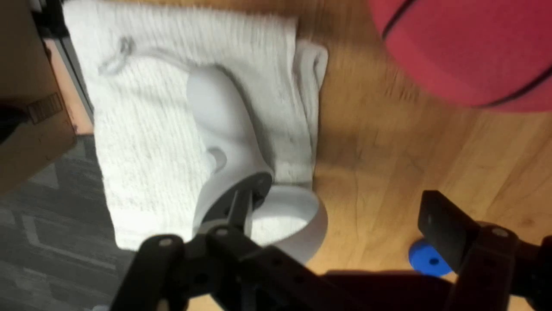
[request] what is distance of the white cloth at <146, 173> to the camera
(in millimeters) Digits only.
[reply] 270
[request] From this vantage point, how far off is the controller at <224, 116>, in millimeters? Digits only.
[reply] 205
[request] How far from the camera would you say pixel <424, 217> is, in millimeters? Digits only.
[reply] 156
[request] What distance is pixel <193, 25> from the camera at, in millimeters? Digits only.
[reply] 198
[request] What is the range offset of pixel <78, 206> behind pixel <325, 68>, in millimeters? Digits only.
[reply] 1394
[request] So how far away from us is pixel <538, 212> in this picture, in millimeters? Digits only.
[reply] 235
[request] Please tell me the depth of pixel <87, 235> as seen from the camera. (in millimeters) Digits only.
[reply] 1700
